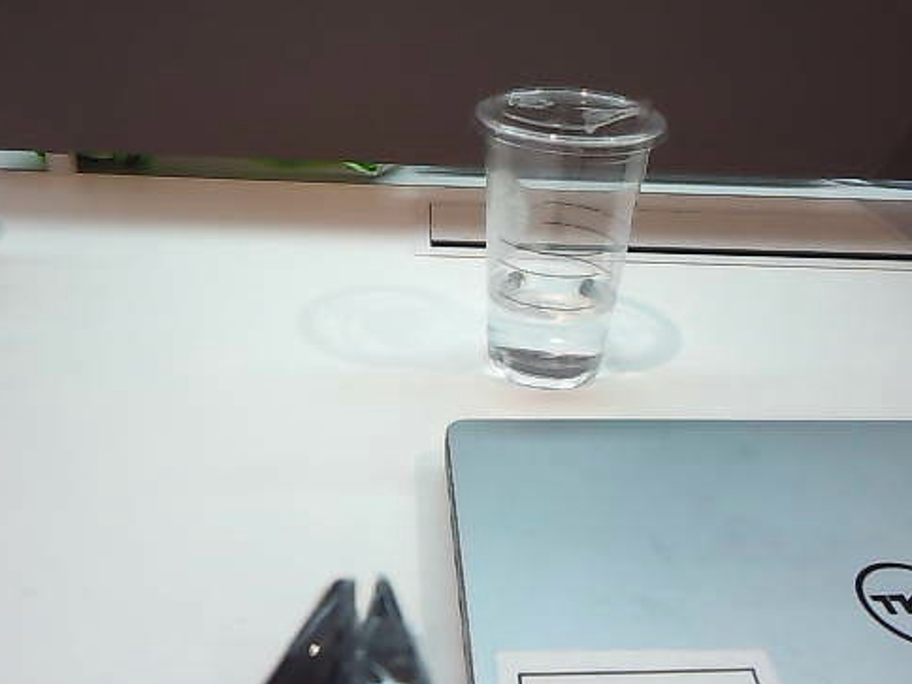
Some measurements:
- Going straight to the cup from the laptop, does the wrist move toward the image's left or right side?
- left
- Moving your eyes upward from the bottom of the picture, which do you hit first: the cup or the Dell logo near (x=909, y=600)?
- the Dell logo
- Is the cup inside a full-height crop that spans from the image's left edge to the gripper?
- no
